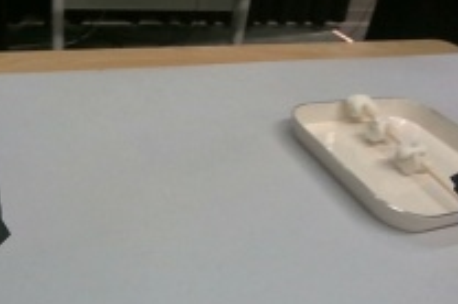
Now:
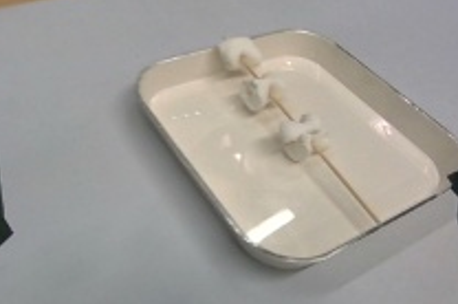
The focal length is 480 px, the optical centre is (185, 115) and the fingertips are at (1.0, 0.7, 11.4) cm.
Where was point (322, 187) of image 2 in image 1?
[425, 190]
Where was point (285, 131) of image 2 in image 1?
[399, 151]
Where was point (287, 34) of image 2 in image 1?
[394, 101]
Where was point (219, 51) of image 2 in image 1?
[346, 103]
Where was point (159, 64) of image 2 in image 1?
[306, 105]
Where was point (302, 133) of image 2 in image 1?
[413, 152]
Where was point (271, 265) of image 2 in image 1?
[395, 226]
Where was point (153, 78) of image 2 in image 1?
[302, 113]
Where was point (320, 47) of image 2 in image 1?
[420, 112]
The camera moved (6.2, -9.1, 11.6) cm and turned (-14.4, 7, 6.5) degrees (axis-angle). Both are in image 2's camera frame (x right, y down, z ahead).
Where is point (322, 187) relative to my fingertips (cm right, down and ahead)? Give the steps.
In image 1: (425, 190)
Lens distortion: small
Without the rotation = (425, 190) rotated by (14.4, -7, -6.5) degrees = (355, 45)
Parallax in y = 45 - 187 = -142 px
Pixels from centre = 45 - 115 = -70 px
Depth = (focal length · move down - pixels from centre · move ahead) / parallax = (480 · (-9.1) - (-70) · 11.6) / (-142) = (-4368 - (-812)) / (-142) = -3556 / (-142) = 25.0 cm
Right of the camera = (x - centre x) · depth / focal length = (322 - 185) · 25.0 / 480 = 7.1 cm
Down from the camera = (y - centre y) · depth / focal length = (187 - 115) · 25.0 / 480 = 3.8 cm
Offset = (right, down, depth) - fingertips = (7.1, 3.8, 25.0) - (1.0, 0.7, 11.4) = (6.1, 3.1, 13.6) cm
Would the fingertips close on that exact spot? no
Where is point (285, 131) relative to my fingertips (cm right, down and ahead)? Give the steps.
In image 1: (399, 151)
Lens distortion: small
Without the rotation = (399, 151) rotated by (14.4, -7, -6.5) degrees = (331, 10)
Parallax in y = 10 - 131 = -121 px
Pixels from centre = 10 - 115 = -105 px
Depth = (focal length · move down - pixels from centre · move ahead) / parallax = (480 · (-9.1) - (-105) · 11.6) / (-121) = (-4368 - (-1218)) / (-121) = -3150 / (-121) = 26.0 cm
Right of the camera = (x - centre x) · depth / focal length = (285 - 185) · 26.0 / 480 = 5.4 cm
Down from the camera = (y - centre y) · depth / focal length = (131 - 115) · 26.0 / 480 = 0.9 cm
Offset = (right, down, depth) - fingertips = (5.4, 0.9, 26.0) - (1.0, 0.7, 11.4) = (4.4, 0.2, 14.6) cm
Would the fingertips close on that exact spot? no
